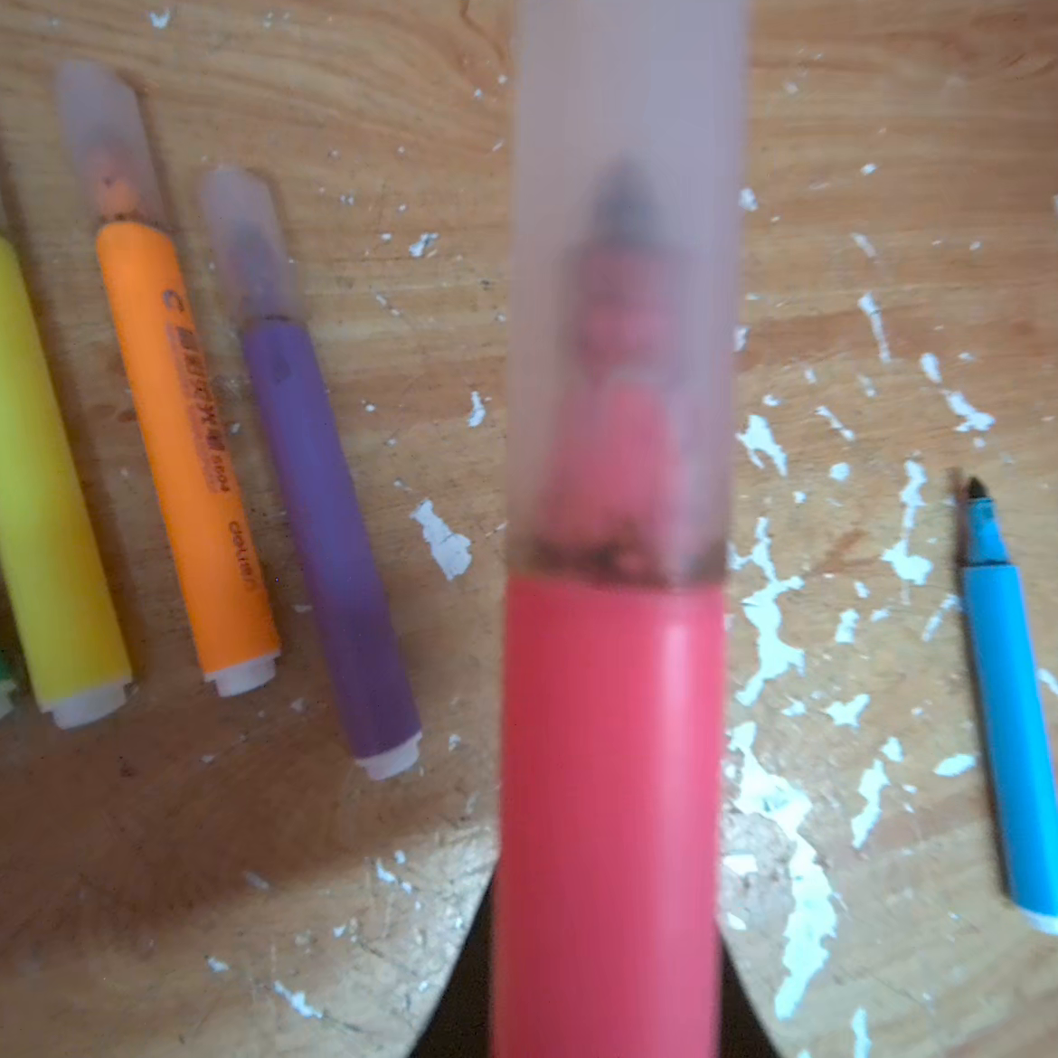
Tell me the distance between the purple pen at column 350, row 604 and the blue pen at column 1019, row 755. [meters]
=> around 0.191 m
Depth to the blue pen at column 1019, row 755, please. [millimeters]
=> around 178 mm
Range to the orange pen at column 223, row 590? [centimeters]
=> around 12.9 cm
